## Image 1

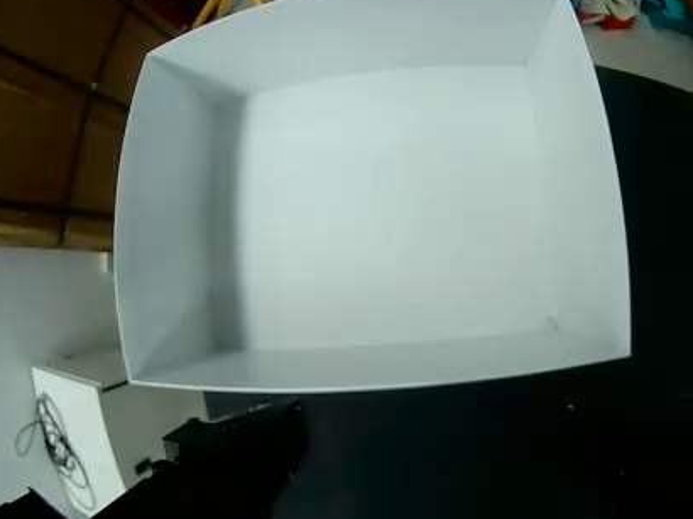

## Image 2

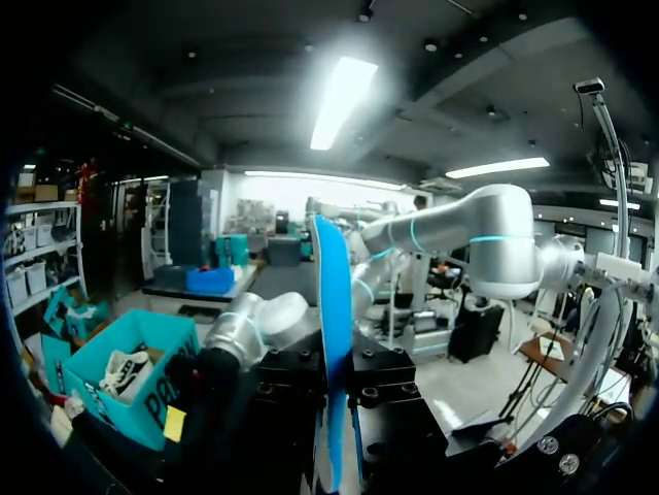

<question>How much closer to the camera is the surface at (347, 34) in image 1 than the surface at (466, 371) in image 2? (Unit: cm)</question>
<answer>125.4</answer>
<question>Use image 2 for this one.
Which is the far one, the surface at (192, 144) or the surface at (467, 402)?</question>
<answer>surface at (192, 144)</answer>
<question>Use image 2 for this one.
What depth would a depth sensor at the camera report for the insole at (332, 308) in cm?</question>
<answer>8.4</answer>
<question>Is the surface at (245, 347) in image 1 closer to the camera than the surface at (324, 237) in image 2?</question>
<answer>Nope.</answer>
